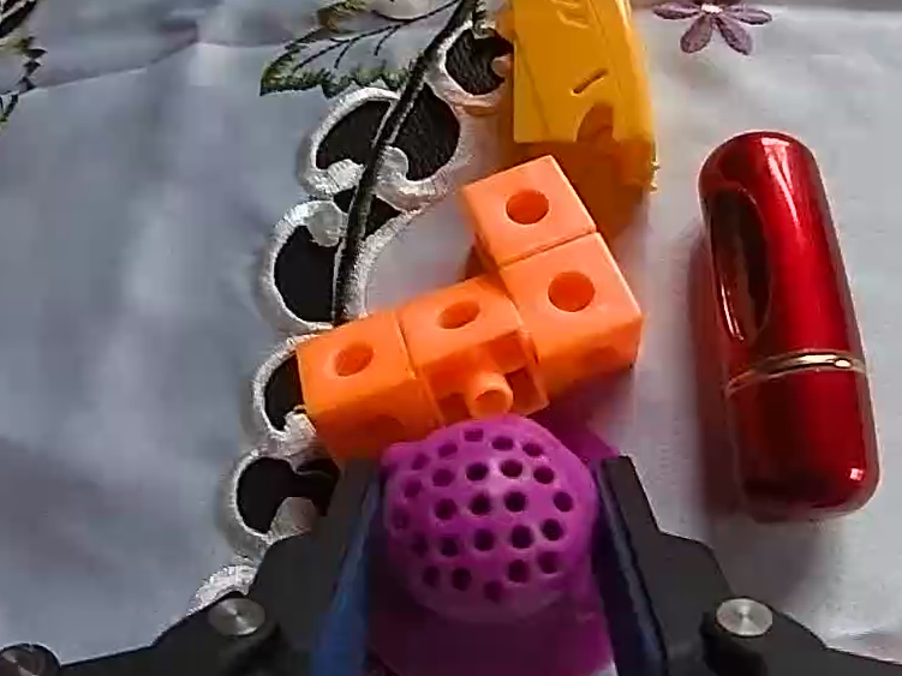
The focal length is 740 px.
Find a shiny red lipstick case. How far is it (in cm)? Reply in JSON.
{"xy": [787, 327], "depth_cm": 11.6}
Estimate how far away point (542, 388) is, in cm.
12.8
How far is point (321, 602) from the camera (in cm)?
8.3
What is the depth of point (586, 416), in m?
0.137
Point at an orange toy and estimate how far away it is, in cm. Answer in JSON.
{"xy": [553, 315], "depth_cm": 12.6}
